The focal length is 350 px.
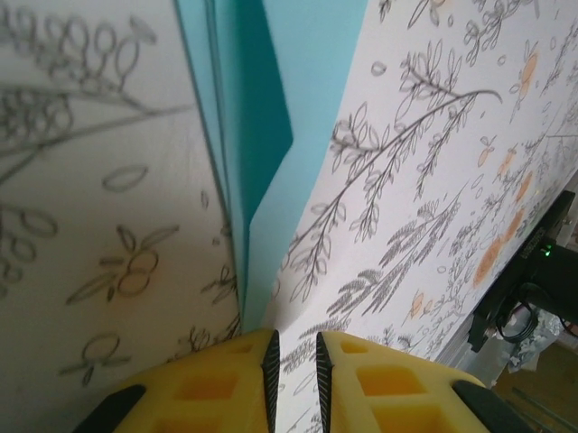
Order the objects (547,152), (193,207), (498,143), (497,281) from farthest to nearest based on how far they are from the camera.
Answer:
1. (497,281)
2. (547,152)
3. (498,143)
4. (193,207)

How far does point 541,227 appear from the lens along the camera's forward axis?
1.122 ft

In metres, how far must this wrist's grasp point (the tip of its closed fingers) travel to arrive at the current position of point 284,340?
0.008

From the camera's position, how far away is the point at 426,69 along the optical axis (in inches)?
3.80

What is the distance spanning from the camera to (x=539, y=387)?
10.913 ft

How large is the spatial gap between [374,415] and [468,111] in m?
0.111

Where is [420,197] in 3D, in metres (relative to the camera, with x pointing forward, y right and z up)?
(0.126, 0.046, 0.007)

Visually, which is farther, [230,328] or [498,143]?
[498,143]

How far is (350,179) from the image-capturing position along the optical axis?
3.62 inches

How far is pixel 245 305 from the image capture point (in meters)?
0.082

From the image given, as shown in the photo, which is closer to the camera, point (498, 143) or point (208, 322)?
point (208, 322)

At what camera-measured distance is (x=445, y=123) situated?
0.117 meters

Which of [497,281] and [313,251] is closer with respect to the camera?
[313,251]

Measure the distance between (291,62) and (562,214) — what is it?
41.2 centimetres

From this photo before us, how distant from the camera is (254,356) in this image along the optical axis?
7.4 cm

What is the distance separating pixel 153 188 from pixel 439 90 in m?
0.090

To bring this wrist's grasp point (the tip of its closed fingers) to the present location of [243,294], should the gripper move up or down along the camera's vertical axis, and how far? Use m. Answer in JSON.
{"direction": "up", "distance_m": 0.017}

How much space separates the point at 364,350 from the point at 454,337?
237 millimetres

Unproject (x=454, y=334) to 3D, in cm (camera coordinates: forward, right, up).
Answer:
(27.0, 12.6, -9.0)

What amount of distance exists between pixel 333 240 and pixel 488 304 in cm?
25.6

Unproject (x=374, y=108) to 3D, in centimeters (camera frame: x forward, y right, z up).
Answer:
(8.7, 2.0, 2.7)

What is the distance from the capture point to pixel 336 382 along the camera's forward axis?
0.210 feet

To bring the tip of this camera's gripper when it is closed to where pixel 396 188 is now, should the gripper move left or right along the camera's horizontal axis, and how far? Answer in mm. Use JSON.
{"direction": "right", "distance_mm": 31}

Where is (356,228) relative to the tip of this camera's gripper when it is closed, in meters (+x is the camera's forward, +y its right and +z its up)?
(0.010, 0.017, 0.031)

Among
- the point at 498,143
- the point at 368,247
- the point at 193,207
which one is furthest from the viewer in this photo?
the point at 498,143

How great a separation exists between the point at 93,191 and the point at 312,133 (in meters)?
0.043

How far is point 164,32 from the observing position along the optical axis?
0.157 ft
